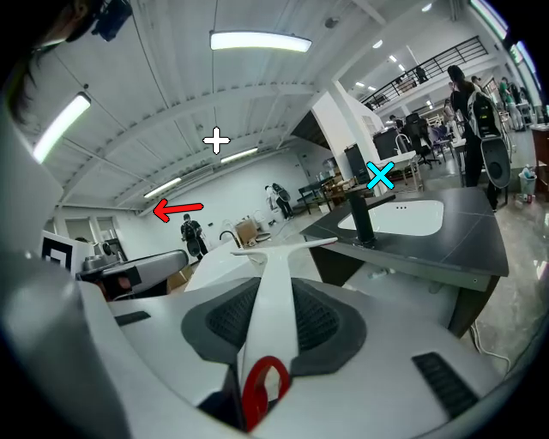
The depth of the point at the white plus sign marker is 2.9 m.
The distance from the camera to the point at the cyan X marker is 2.0 m.
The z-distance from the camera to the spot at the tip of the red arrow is 3.8 m.
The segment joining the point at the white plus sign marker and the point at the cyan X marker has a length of 3.8 m.
